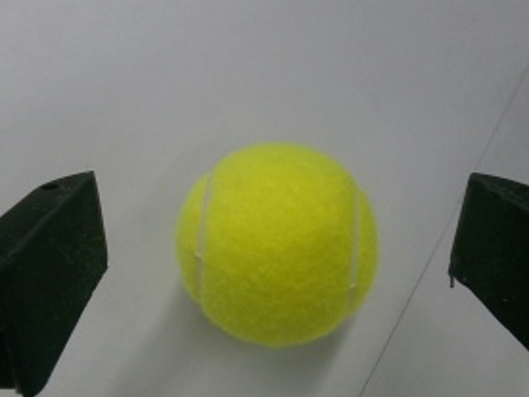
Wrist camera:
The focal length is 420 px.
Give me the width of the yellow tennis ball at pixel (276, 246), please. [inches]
2.4 inches

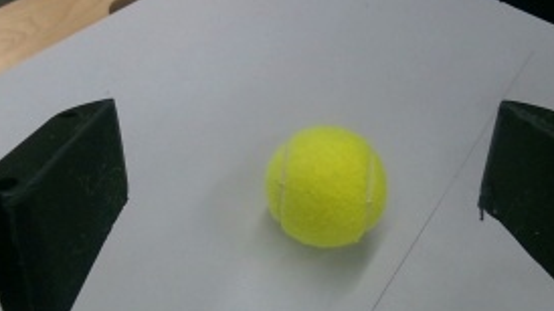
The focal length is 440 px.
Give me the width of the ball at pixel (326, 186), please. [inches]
2.5 inches

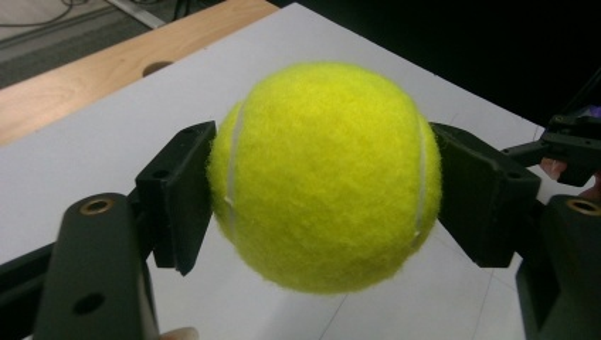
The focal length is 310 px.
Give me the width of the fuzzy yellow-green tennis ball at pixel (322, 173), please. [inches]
2.5 inches

